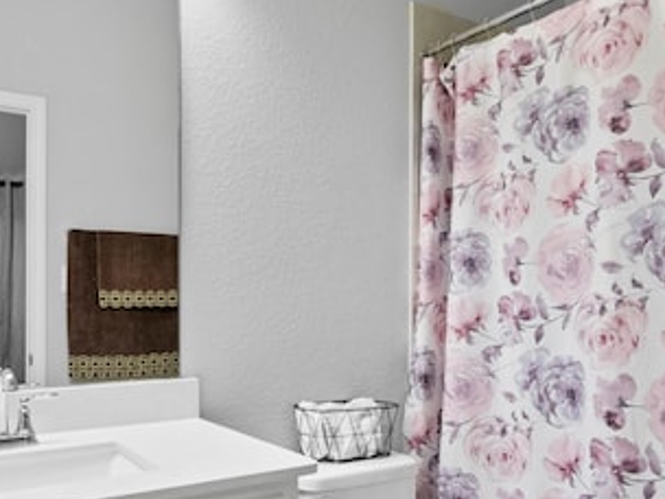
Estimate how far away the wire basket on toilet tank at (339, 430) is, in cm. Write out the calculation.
Endpoints: (296, 432), (396, 426)
Actual span ≈ 25.8 cm
Span in pixels = sqrt((396 - 296)^2 + (432 - 426)^2) = 100 px
Focal length ≈ 670 px
Depth = focal length * actual span / span in pixels = 670 * 25.8 / 100 = 172.9 cm
